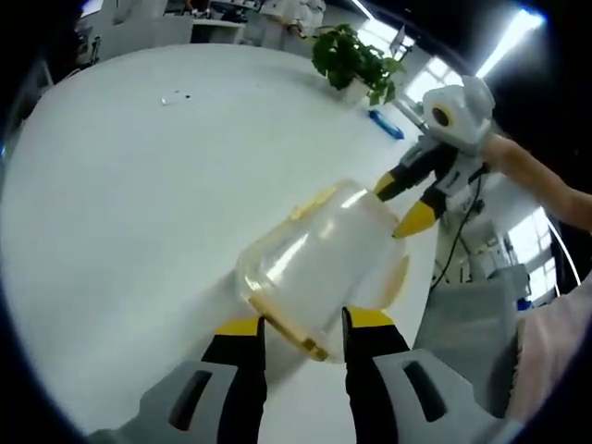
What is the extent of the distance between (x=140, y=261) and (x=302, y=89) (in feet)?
2.109

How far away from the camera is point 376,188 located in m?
0.233

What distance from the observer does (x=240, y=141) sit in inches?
10.74

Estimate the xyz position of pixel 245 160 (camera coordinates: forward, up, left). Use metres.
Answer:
(0.258, 0.087, 0.079)

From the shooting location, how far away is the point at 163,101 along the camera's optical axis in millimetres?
245

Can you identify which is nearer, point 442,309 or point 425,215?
point 425,215

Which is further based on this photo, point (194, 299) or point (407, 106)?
point (407, 106)

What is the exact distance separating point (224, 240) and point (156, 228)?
0.074 m

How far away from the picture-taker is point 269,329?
0.163 meters

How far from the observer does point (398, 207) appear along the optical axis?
1.278 ft

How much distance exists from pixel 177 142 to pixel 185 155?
3.2cm

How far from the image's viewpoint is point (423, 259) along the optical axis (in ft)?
1.126

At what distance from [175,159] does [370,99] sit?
0.782 meters

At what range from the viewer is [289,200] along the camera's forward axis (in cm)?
25.7

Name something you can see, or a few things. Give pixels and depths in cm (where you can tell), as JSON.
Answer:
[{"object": "food container", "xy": [319, 264]}, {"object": "potted plant", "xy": [356, 60], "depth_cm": 45.8}, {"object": "table", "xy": [139, 203], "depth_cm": 15.8}]

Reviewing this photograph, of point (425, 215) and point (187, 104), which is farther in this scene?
point (187, 104)

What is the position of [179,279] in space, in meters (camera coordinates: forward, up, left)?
(0.148, -0.052, 0.111)

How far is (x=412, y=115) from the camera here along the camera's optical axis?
8.943ft
